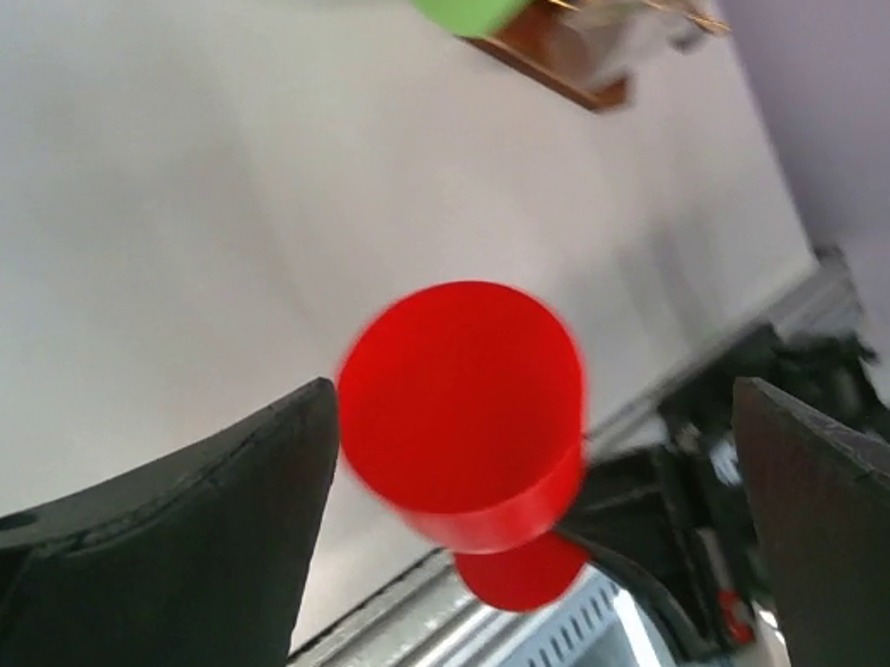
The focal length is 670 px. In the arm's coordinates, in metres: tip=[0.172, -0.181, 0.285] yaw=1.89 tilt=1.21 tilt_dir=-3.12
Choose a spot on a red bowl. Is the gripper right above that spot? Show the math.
Red bowl: pixel (461, 386)
Going straight down, the gripper lands at: (379, 416)
Gap right in the image ≈ 0.025 m
Gap up in the image ≈ 0.011 m
Image right, in the arm's axes = (cos(yaw), sin(yaw)) = (cos(1.89), sin(1.89)) = (-0.314, 0.949)
Image up, in the arm's axes = (-sin(yaw), cos(yaw)) = (-0.949, -0.314)
Move = gap right · image right + gap up · image up = 0.025 · (-0.314, 0.949) + 0.011 · (-0.949, -0.314) = (-0.018, 0.020) m
Goal = tip + move = (0.172, -0.181) + (-0.018, 0.020) = (0.154, -0.161) m
Length of the move = √((-0.018)² + 0.020²) = 0.027 m
Lined up (within 0.02 m)? 0.027 ≥ 0.02, so no
